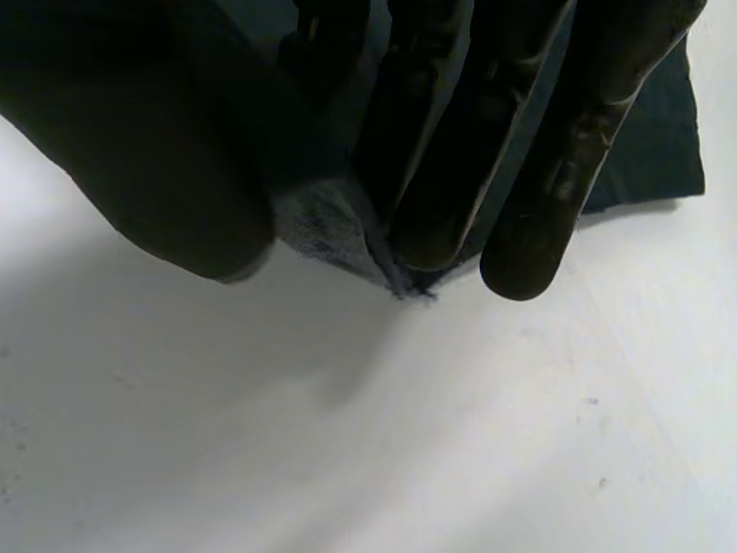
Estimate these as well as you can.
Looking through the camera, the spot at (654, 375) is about 27.7 centimetres away.
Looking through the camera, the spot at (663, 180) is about 32.8 centimetres away.
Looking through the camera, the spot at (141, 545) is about 15.2 centimetres away.
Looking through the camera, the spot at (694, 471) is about 26.8 centimetres away.
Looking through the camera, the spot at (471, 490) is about 20.7 centimetres away.
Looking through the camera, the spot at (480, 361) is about 22.8 centimetres away.
